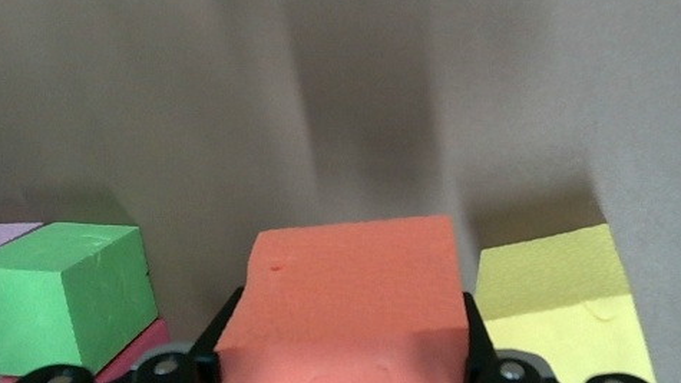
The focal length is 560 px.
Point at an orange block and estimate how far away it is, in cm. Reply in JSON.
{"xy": [341, 349], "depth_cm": 12.2}
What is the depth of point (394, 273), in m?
0.15
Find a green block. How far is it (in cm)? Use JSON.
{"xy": [60, 294], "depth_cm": 25.9}
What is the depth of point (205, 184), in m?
0.29
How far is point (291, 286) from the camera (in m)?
0.14
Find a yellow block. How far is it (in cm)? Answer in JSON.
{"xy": [554, 299], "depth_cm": 20.8}
